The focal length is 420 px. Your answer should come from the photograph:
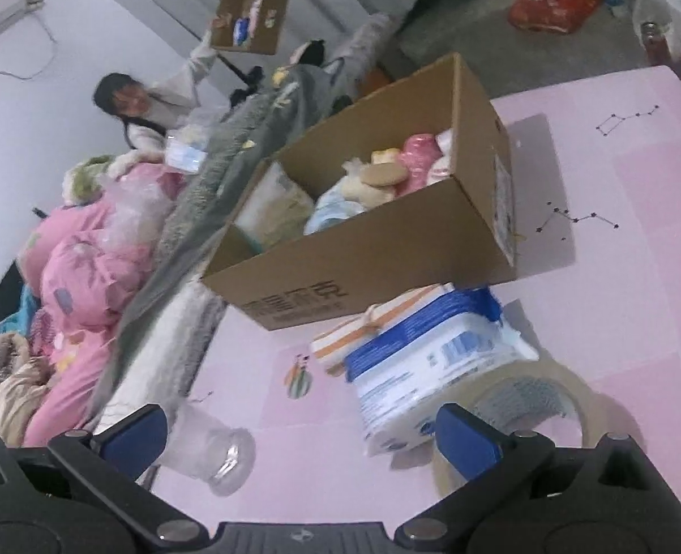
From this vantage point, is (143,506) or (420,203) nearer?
(143,506)

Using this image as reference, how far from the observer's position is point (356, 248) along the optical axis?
34.1 cm

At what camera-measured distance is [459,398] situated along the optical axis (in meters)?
0.244

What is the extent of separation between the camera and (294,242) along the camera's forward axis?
1.157 ft

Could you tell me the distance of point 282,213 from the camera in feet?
1.713

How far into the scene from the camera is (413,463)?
0.282 m

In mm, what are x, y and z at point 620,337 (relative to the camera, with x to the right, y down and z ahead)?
(189, 36, 238)

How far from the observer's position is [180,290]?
61.3 cm

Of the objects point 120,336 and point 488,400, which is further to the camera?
point 120,336

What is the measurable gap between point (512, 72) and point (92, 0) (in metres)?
2.735

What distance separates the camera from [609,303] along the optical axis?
258mm

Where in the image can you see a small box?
(252,19)

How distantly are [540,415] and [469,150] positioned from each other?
7.58 inches

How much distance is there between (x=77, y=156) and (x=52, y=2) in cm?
131.4

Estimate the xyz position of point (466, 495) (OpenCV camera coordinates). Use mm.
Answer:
(23, 38, 66)

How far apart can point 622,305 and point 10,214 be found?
2.777 meters

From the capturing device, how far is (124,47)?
245.2cm

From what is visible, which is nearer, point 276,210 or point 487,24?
point 276,210
